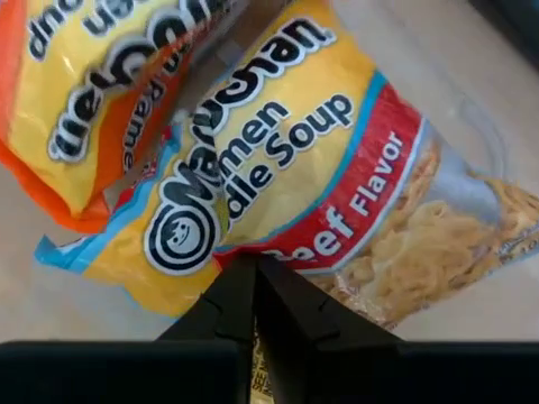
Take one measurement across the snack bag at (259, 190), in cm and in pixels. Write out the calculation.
True span ≈ 8.6 cm
Edges: (188, 116), (390, 326)
Span in the image = √((390 - 188)² + (326 - 116)²) = 291 px
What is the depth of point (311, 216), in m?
0.098
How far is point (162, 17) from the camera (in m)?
0.089
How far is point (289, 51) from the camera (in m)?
0.100
